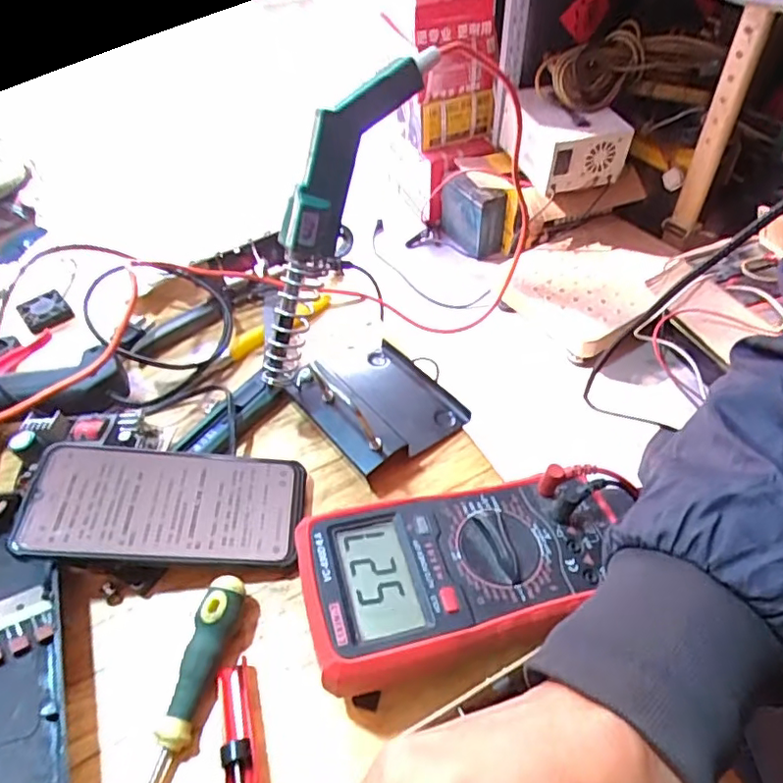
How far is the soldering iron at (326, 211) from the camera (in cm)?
35.7
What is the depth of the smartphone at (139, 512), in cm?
35.5
